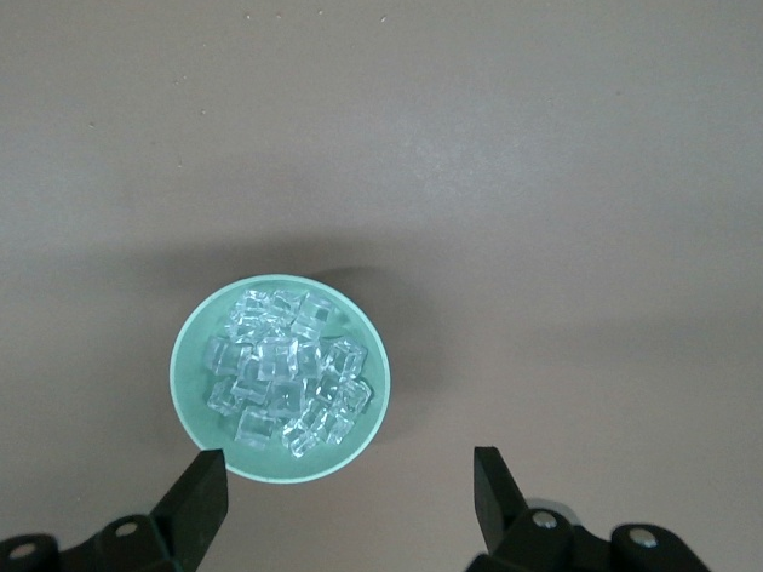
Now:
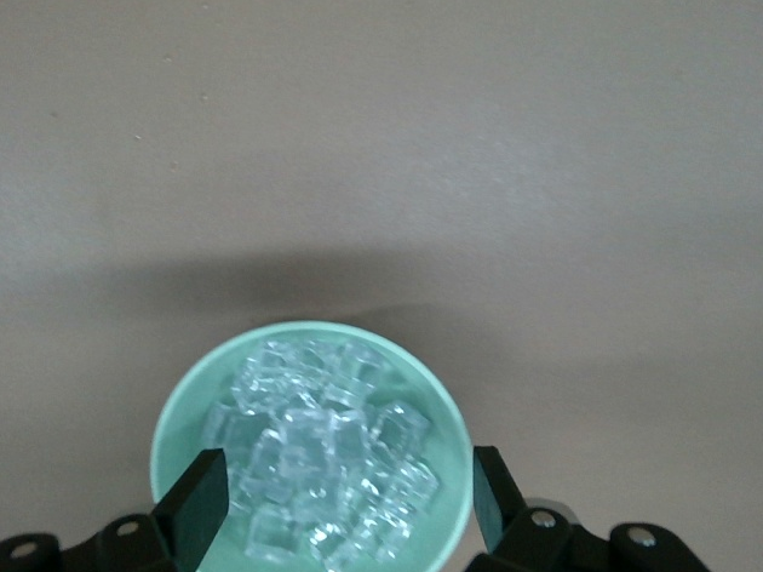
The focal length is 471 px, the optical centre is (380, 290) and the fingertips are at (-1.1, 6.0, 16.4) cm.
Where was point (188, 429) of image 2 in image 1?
[194, 353]
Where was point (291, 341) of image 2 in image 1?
[267, 291]
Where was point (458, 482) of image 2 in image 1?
[382, 390]
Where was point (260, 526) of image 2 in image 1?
[246, 422]
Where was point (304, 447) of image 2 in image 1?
[275, 363]
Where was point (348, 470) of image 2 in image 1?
[307, 383]
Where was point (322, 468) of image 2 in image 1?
[288, 378]
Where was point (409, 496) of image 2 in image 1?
[351, 401]
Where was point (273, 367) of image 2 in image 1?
[254, 308]
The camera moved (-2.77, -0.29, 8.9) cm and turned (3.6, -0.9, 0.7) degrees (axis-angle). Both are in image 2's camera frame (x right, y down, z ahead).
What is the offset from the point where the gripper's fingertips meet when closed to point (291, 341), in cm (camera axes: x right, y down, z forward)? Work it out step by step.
In image 1: (267, 291)
Lens distortion: small
Without the rotation = (267, 291) rotated by (-3.6, 0.9, -0.7) degrees = (275, 322)
Shift in y = 322 − 341 = -19 px
Pixels from centre = 322 − 290 = 32 px
Depth = (focal length × move down − pixels from centre × move ahead) ÷ shift = (471 × (-0.29) − 32 × 8.9) ÷ (-19) = (-136.59 − 284.8) ÷ (-19) = -421.39 ÷ (-19) = 22.2 cm
Right of the camera = (x − centre x) × depth ÷ focal length = (291 − 380) × 22.2 ÷ 471 = -4.2 cm
Down from the camera = (y − centre y) × depth ÷ focal length = (341 − 290) × 22.2 ÷ 471 = 2.4 cm
From the fingertips = (right, down, depth) − fingertips = (-4.2, 2.4, 22.2) − (-1.1, 6.0, 16.4) = (-3.1, -3.6, 5.8) cm
Between the fingers? no
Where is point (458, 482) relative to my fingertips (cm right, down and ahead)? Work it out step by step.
In image 1: (382, 390)
Lens distortion: small
Without the rotation = (382, 390) rotated by (-3.6, 0.9, -0.7) degrees = (391, 421)
Shift in x = 391 − 458 = -67 px
Pixels from centre = 391 − 380 = 11 px
Depth = (focal length × move right − pixels from centre × move ahead) ÷ shift = (471 × (-2.77) − 11 × 8.9) ÷ (-67) = (-1304.67 − 97.9) ÷ (-67) = -1402.57 ÷ (-67) = 20.9 cm
Right of the camera = (x − centre x) × depth ÷ focal length = (458 − 380) × 20.9 ÷ 471 = 3.5 cm
Down from the camera = (y − centre y) × depth ÷ focal length = (482 − 290) × 20.9 ÷ 471 = 8.5 cm
From the fingertips = (right, down, depth) − fingertips = (3.5, 8.5, 20.9) − (-1.1, 6.0, 16.4) = (4.6, 2.5, 4.5) cm
Between the fingers? no
